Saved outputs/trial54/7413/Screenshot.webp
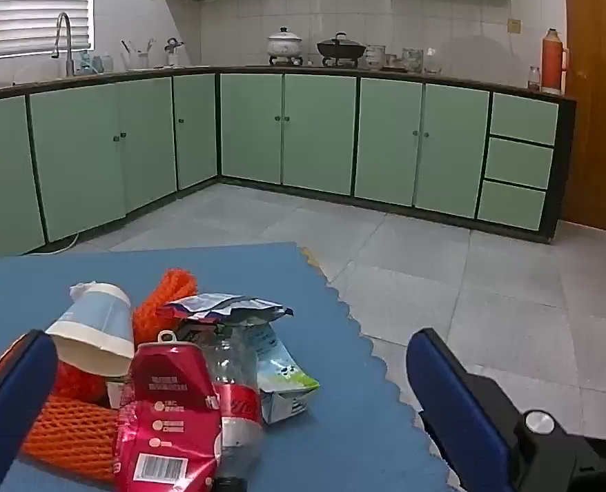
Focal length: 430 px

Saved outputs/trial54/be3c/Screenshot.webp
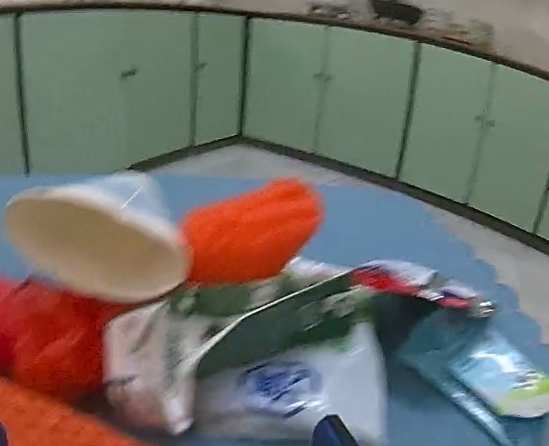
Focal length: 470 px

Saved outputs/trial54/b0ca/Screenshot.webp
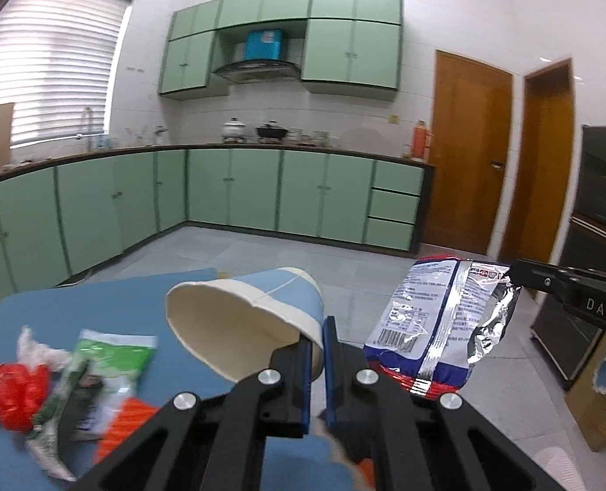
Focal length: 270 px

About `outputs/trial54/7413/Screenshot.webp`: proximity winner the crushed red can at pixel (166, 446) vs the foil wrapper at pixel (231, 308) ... crushed red can
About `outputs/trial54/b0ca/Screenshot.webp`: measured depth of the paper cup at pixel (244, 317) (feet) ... 0.4
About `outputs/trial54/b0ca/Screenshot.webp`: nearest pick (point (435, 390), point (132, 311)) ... point (435, 390)
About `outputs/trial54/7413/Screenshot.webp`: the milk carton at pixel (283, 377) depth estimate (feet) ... 1.3
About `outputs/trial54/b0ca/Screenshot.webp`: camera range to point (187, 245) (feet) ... 6.7
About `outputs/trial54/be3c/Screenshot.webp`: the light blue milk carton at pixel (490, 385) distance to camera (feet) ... 0.8
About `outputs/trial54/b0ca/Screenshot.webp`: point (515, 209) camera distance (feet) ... 6.9
